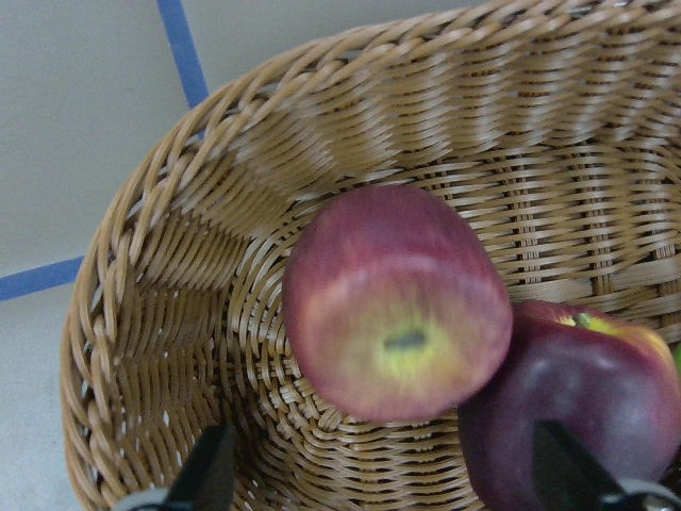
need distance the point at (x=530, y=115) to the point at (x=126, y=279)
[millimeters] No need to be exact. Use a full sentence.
Between the point at (x=530, y=115) and the point at (x=126, y=279), the distance is 171mm.

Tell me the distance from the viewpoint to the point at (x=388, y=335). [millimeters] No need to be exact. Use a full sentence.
Looking through the camera, the point at (x=388, y=335) is about 156mm away.

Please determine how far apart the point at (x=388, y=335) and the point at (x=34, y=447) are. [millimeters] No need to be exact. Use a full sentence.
Measured in 3D, the distance from the point at (x=388, y=335) to the point at (x=34, y=447) is 173mm.

